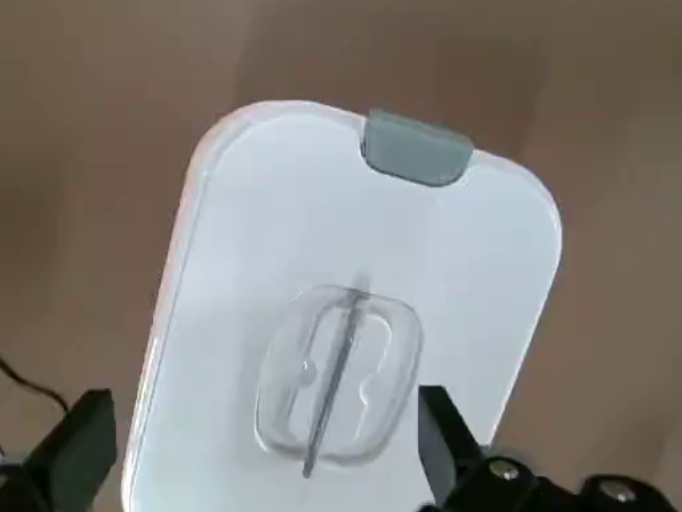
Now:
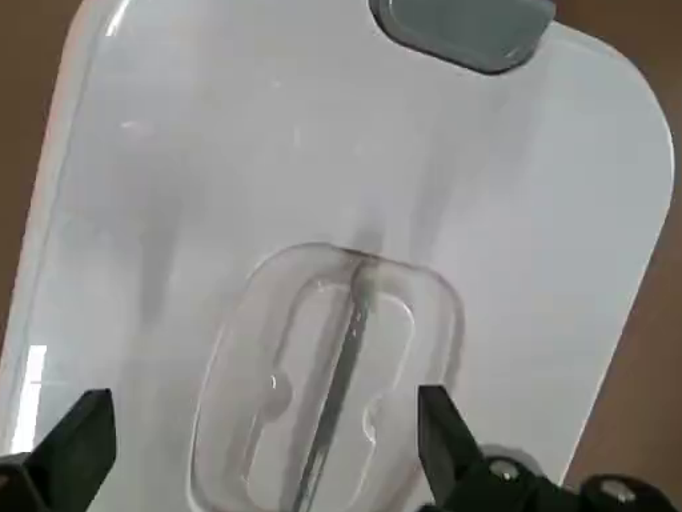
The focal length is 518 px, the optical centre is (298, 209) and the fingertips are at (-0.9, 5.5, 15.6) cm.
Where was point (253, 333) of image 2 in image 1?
[293, 337]
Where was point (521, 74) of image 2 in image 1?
[455, 186]
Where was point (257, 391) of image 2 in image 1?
[296, 371]
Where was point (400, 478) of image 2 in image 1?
[384, 428]
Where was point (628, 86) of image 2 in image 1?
[525, 190]
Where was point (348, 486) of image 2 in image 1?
[350, 430]
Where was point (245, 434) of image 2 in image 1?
[288, 396]
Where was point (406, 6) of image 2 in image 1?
[383, 152]
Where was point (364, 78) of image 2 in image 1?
[359, 191]
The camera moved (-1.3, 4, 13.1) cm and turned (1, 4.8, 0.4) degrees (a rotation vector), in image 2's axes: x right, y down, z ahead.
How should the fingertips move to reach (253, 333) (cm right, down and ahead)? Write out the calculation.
In image 1: (293, 337)
Lens distortion: small
Without the rotation = (293, 337) rotated by (-1, -4.8, -0.4) degrees = (250, 347)
Disparity in y = 347 - 333 = 14 px
Pixels from centre = 347 - 209 = 138 px
Depth = (focal length * move down - pixels from centre * move ahead) / disparity = (518 * 4 - 138 * 13.1) / 14 = (2072 - 1807.8) / 14 = 264.2 / 14 = 18.9 cm
Right of the camera = (x - centre x) * depth / focal length = (253 - 298) * 18.9 / 518 = -1.6 cm
Down from the camera = (y - centre y) * depth / focal length = (333 - 209) * 18.9 / 518 = 4.5 cm
From the fingertips = (right, down, depth) - fingertips = (-1.6, 4.5, 18.9) - (-0.9, 5.5, 15.6) = (-0.7, -1.0, 3.3) cm
Between the fingers? no
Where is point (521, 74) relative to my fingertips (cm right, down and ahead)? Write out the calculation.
In image 1: (455, 186)
Lens distortion: small
Without the rotation = (455, 186) rotated by (-1, -4.8, -0.4) degrees = (408, 195)
Disparity in y = 195 - 74 = 121 px
Pixels from centre = 195 - 209 = -14 px
Depth = (focal length * move down - pixels from centre * move ahead) / disparity = (518 * 4 - (-14) * 13.1) / 121 = (2072 - (-183.4)) / 121 = 2255.4 / 121 = 18.6 cm
Right of the camera = (x - centre x) * depth / focal length = (521 - 298) * 18.6 / 518 = 8.0 cm
Down from the camera = (y - centre y) * depth / focal length = (74 - 209) * 18.6 / 518 = -4.8 cm
From the fingertips = (right, down, depth) - fingertips = (8.0, -4.8, 18.6) - (-0.9, 5.5, 15.6) = (8.9, -10.3, 3.0) cm
Between the fingers? no
